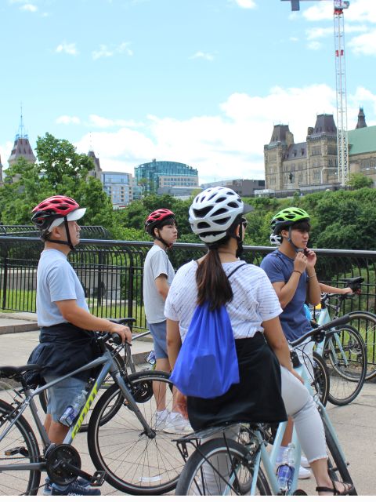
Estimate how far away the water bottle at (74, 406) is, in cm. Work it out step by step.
Edge pixels: (85, 390), (63, 425)
True size ≈ 25.2 cm
Size in the image = √((85 − 63)² + (425 − 390)²) = 41 px
Focal length ≈ 670 px
Depth = focal length × true size / size in the image = 670 × 25.2 / 41 = 411.8 cm
